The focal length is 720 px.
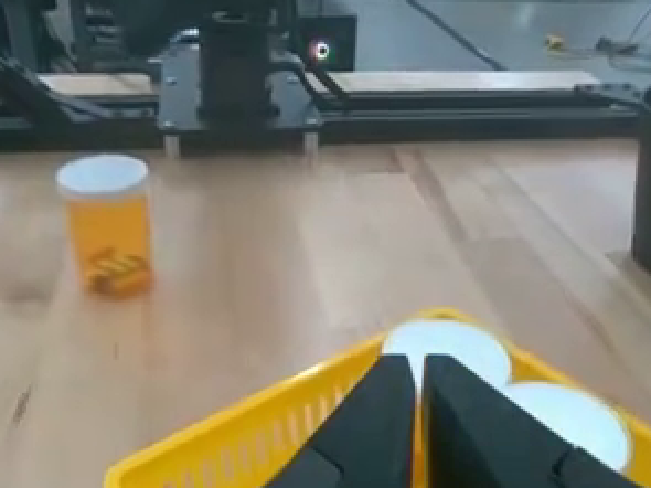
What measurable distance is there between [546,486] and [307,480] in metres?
0.022

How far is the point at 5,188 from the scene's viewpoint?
506 mm

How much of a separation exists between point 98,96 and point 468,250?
0.338 metres

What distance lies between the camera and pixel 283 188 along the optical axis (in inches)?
20.62

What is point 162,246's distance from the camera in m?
0.445

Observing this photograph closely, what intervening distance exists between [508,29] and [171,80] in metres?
3.667

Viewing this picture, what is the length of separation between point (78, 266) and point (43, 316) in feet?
0.108

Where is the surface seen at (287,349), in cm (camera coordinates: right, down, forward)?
(-1.9, 5.4, 36.1)

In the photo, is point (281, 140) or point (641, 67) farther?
point (641, 67)

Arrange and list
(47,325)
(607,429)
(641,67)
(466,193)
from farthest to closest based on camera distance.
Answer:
(641,67)
(466,193)
(47,325)
(607,429)

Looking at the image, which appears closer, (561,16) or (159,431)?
(159,431)

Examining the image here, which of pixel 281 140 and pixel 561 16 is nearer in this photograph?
pixel 281 140

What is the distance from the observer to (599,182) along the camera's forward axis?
558 millimetres

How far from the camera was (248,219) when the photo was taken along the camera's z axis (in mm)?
481

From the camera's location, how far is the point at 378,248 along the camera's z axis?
0.454 meters

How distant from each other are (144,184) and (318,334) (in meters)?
0.120

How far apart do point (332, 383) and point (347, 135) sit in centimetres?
36.4

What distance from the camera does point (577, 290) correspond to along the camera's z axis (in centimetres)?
41.8

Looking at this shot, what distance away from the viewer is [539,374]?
268mm

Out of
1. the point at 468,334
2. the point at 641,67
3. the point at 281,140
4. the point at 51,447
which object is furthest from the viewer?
the point at 641,67

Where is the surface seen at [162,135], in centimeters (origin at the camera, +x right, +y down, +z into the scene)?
(-12.8, -8.4, 57.2)

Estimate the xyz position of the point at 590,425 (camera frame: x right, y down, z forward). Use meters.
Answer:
(0.085, 0.058, 0.223)

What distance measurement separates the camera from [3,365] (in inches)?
13.49
